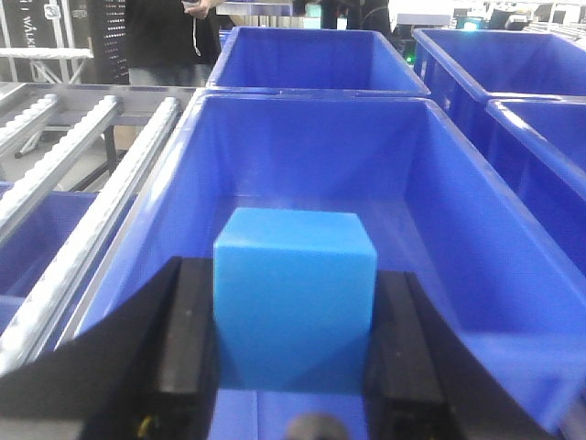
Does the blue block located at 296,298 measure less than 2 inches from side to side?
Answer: yep
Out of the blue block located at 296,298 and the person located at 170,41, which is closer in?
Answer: the blue block
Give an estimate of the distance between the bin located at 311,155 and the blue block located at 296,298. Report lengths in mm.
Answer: ~603 millimetres
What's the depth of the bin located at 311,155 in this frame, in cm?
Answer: ~69.1 centimetres
